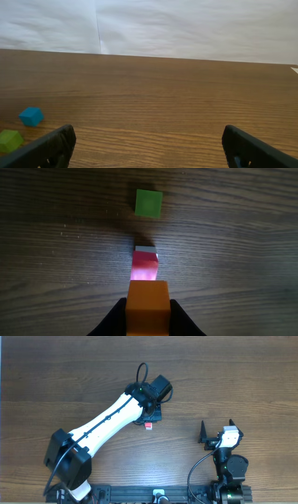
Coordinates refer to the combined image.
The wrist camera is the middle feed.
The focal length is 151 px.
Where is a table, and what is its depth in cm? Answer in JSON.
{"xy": [242, 238], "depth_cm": 19.8}
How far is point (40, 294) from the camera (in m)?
0.208
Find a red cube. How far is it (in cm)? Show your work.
Pixel: (145, 267)
Edges: (132, 265), (157, 267)
Apparent span = √((157 - 132)² + (267 - 265)²) = 25 px
Actual span ≈ 2.5 cm
Distance from the camera = focal length × actual span / apparent span = 151 × 2.5 / 25 = 15.1 cm
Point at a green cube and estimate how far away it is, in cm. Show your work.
Pixel: (149, 202)
Edges: (146, 216), (149, 190)
Apparent span = √((149 - 146)² + (216 - 190)²) = 26 px
Actual span ≈ 2.5 cm
Distance from the camera = focal length × actual span / apparent span = 151 × 2.5 / 26 = 14.5 cm
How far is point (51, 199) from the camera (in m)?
0.170
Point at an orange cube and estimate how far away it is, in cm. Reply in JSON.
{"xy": [148, 293], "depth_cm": 9.2}
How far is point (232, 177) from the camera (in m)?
0.173
